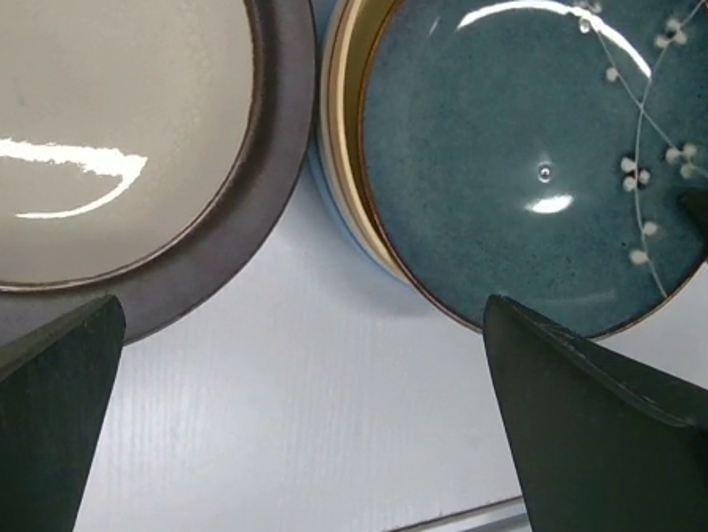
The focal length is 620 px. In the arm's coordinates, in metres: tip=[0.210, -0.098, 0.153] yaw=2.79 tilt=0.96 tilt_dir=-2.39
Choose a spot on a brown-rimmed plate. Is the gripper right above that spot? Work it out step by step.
Brown-rimmed plate: pixel (22, 55)
Where the gripper would land: (148, 262)
Offset right in the image ≈ -0.043 m
Offset up in the image ≈ 0.078 m
Image right, in the arm's axes = (cos(yaw), sin(yaw)) = (cos(2.79), sin(2.79)) = (-0.939, 0.344)
Image up, in the arm's axes = (-sin(yaw), cos(yaw)) = (-0.344, -0.939)
Move = offset right · image right + offset up · image up = -0.043 · (-0.939, 0.344) + 0.078 · (-0.344, -0.939) = (0.014, -0.088) m
Goal = tip + move = (0.210, -0.098) + (0.014, -0.088) = (0.224, -0.186) m
Distance to move = √(0.014² + (-0.088)²) = 0.089 m
Lined up (within 0.02 m)? 0.089 ≥ 0.02, so no
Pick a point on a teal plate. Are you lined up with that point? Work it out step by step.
Teal plate: pixel (540, 117)
Where the gripper would land: (148, 262)
Offset right in the image ≈ 0.202 m
Offset up in the image ≈ 0.068 m
Image right, in the arm's axes = (cos(yaw), sin(yaw)) = (cos(2.79), sin(2.79)) = (-0.939, 0.344)
Image up, in the arm's axes = (-sin(yaw), cos(yaw)) = (-0.344, -0.939)
Move = offset right · image right + offset up · image up = 0.202 · (-0.939, 0.344) + 0.068 · (-0.344, -0.939) = (-0.213, 0.006) m
Goal = tip + move = (0.210, -0.098) + (-0.213, 0.006) = (-0.003, -0.092) m
Distance to move = √((-0.213)² + 0.006²) = 0.213 m
Lined up (within 0.02 m)? 0.213 ≥ 0.02, so no
